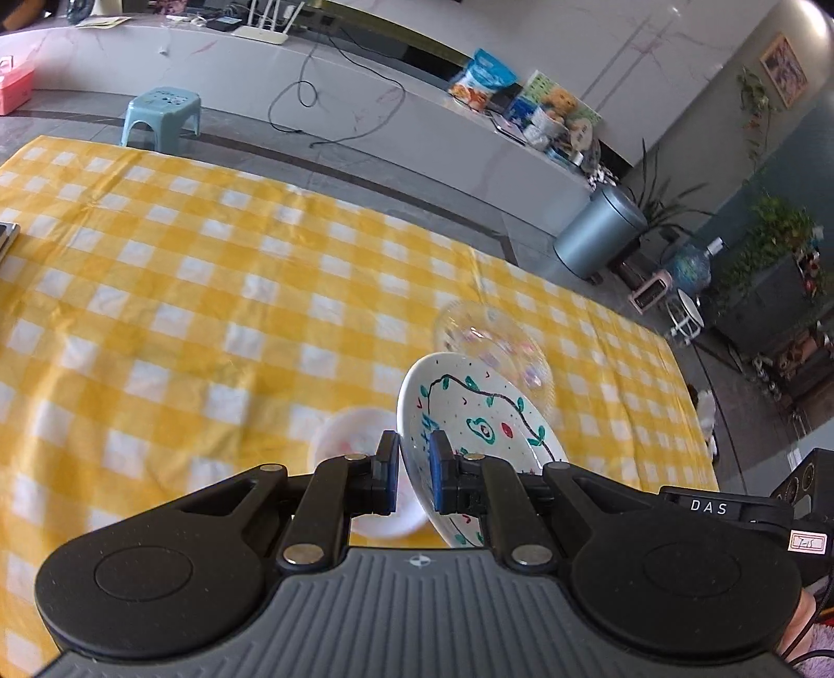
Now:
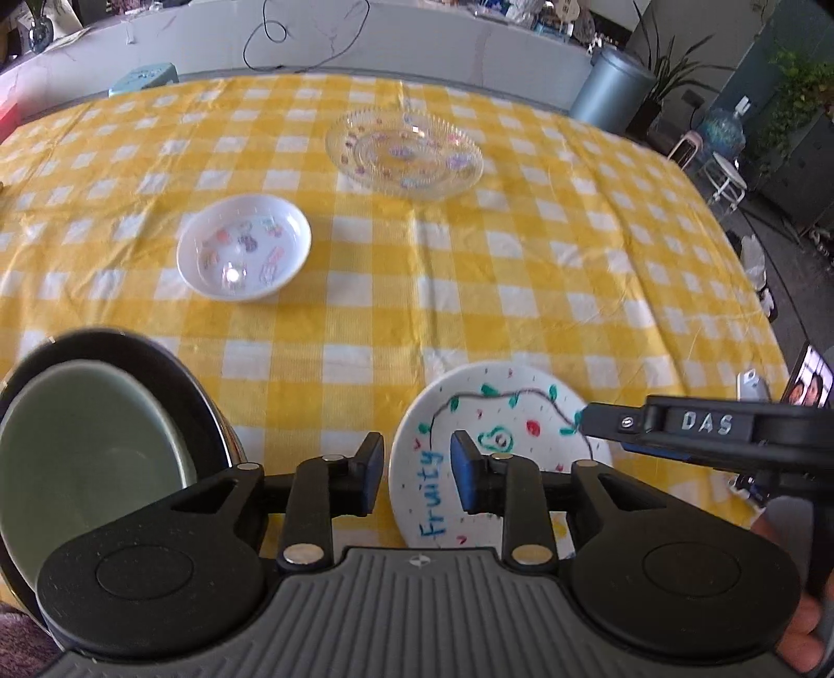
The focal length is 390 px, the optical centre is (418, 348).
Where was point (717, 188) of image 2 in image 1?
[675, 323]
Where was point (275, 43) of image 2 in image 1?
[303, 106]
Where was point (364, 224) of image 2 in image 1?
hidden
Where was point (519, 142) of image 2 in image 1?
[565, 341]
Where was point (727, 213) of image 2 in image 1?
[679, 346]
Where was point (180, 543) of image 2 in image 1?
on the gripper
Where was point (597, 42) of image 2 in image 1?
[599, 175]
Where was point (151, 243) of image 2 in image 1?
[260, 436]
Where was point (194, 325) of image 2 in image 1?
hidden
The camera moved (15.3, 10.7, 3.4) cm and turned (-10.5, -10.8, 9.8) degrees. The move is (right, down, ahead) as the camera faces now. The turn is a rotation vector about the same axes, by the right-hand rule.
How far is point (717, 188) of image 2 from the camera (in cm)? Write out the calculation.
Match in image 1: (675, 323)
Lens distortion: too large to triangulate
Depth ≈ 144.0 cm
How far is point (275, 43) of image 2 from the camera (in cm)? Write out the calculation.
Match in image 1: (303, 106)
Lens distortion: too large to triangulate
Depth ≈ 100.5 cm
